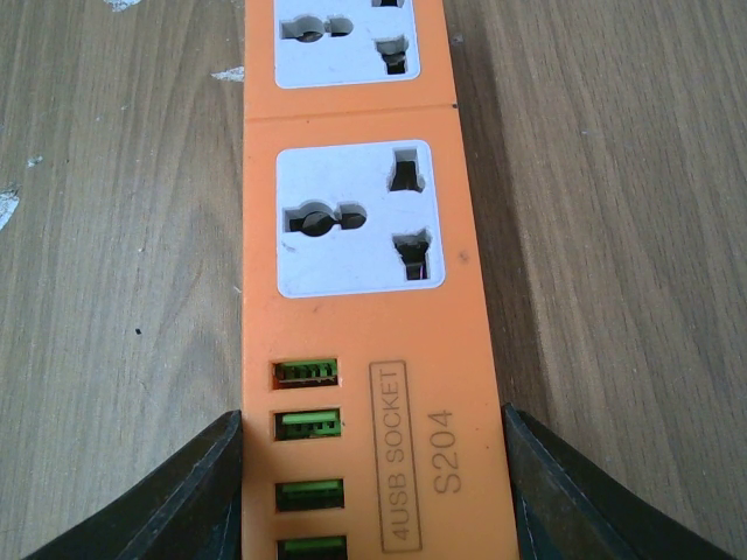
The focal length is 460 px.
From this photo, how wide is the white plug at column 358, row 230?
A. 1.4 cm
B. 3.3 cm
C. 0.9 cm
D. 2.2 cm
B
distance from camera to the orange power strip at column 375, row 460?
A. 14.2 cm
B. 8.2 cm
B
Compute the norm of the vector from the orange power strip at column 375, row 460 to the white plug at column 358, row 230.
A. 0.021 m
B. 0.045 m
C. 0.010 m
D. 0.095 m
B
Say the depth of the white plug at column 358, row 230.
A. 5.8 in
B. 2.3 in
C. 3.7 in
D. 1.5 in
C
